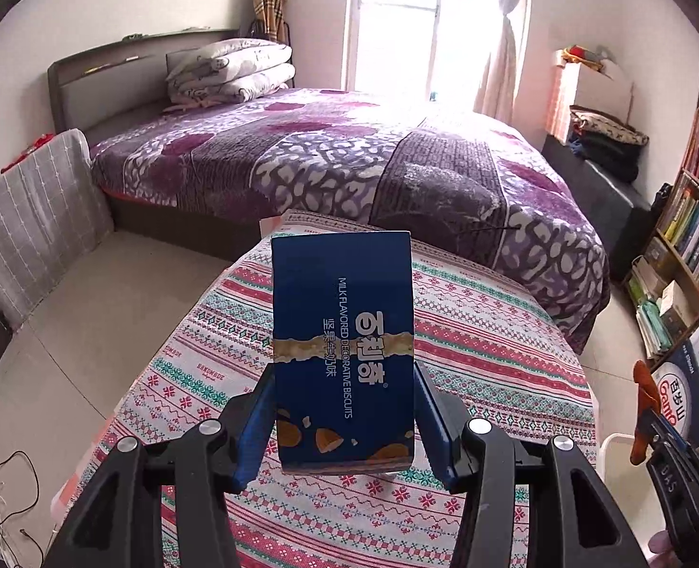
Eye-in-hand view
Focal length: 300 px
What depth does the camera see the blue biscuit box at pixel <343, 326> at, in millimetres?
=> Estimated at 100 millimetres.
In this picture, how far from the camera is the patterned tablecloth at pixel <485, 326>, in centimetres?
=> Somewhere near 38.3 centimetres.
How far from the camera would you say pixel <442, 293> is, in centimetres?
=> 42.3 centimetres from the camera.
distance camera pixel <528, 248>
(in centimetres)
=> Somewhere near 49.1 centimetres.
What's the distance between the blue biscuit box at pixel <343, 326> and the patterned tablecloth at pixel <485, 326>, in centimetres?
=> The distance is about 34.6 centimetres.
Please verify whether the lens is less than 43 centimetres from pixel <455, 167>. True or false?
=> false
